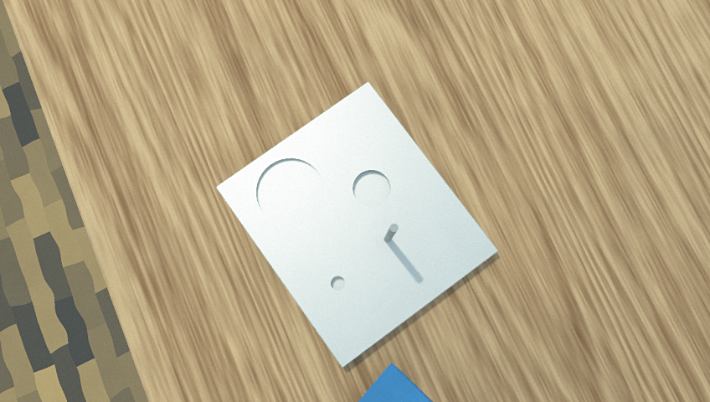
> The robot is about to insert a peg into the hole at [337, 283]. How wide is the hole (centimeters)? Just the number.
1
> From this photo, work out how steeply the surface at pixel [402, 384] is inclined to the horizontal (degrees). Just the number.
49
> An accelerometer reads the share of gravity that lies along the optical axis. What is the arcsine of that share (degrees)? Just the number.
80
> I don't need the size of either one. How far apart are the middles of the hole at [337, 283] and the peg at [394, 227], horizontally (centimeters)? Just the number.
4
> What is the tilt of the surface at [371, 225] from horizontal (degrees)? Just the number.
0
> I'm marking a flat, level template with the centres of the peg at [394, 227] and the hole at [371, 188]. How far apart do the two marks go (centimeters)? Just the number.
3
